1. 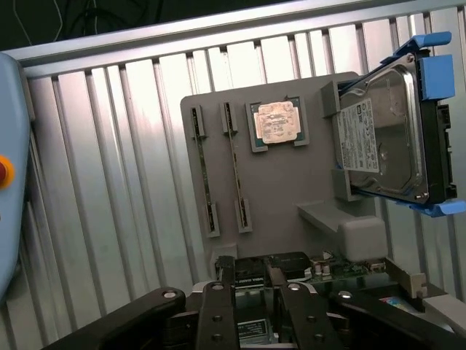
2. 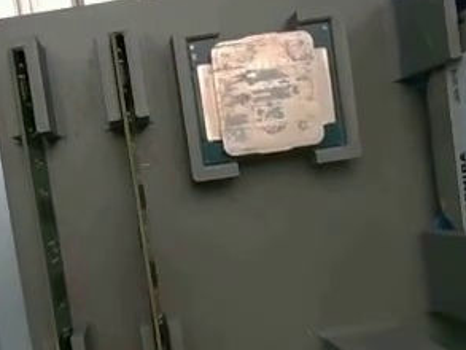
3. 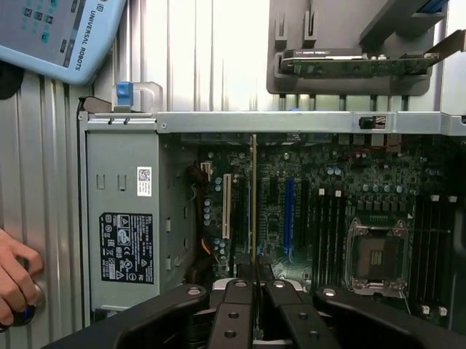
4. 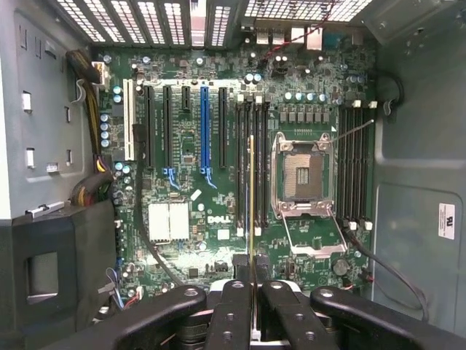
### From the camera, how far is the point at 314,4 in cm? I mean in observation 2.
Around 26.1cm.

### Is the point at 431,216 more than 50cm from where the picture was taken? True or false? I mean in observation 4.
false

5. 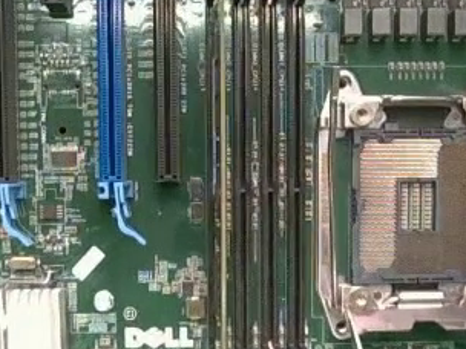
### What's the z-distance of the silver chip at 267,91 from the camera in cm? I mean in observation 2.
Estimated at 24.2cm.

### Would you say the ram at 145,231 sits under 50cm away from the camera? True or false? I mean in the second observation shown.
true

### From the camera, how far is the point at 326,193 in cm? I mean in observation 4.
34.6cm.

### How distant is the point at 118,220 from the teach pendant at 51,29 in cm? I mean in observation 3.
Roughly 30.9cm in a straight line.

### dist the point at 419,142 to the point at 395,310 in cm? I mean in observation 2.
That's roughly 6.8cm.

